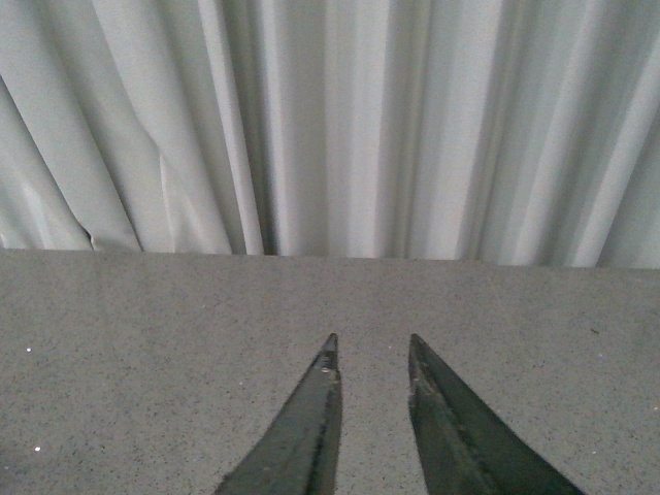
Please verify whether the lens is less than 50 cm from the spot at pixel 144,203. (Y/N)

N

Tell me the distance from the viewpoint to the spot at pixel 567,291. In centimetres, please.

I'd say 59.5 cm.

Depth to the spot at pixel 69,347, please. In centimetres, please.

Somewhere near 49.9 cm.

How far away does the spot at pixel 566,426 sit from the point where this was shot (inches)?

The spot at pixel 566,426 sits about 15.7 in away.

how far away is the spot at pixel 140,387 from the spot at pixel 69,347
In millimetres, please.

Somewhere around 130 mm.

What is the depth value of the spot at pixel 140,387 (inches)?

The camera is 17.5 in from the spot at pixel 140,387.

